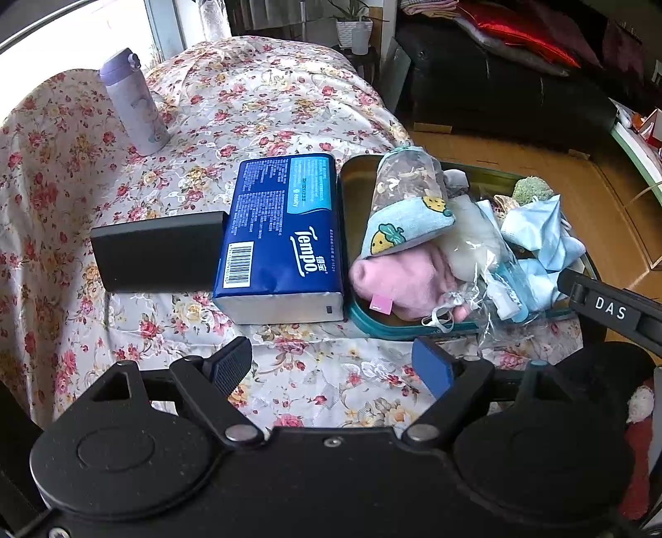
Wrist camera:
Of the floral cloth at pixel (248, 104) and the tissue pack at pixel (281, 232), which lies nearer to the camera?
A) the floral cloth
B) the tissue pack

B

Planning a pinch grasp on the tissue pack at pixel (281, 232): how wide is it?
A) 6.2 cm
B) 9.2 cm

B

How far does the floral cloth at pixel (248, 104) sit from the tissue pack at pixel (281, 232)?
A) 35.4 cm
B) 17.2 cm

A

